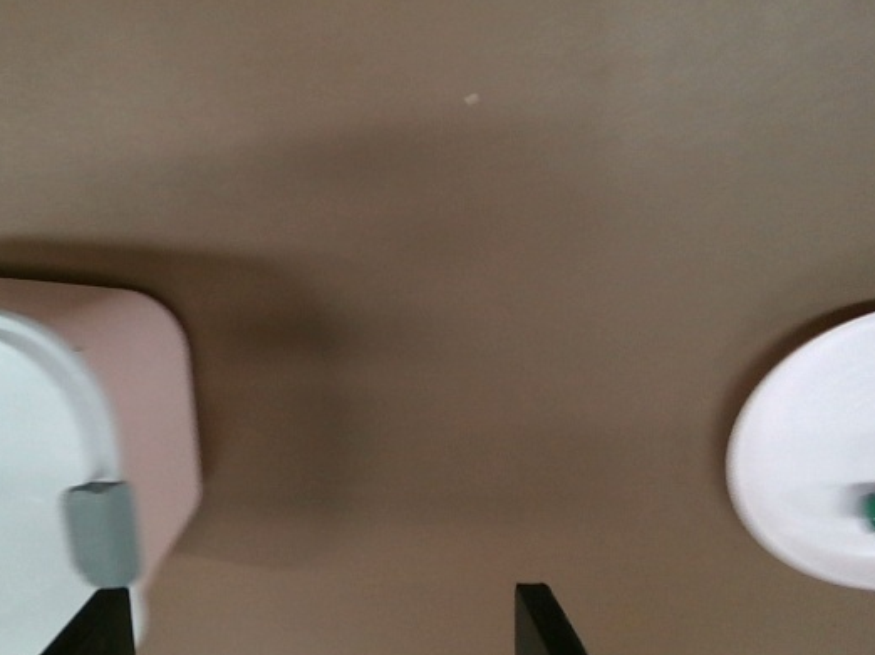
### Determine if the end effector, advanced 500mm along its pointing direction, would still be short of the white plate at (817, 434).
no

### hmm, the white plate... left of my hand or right?
right

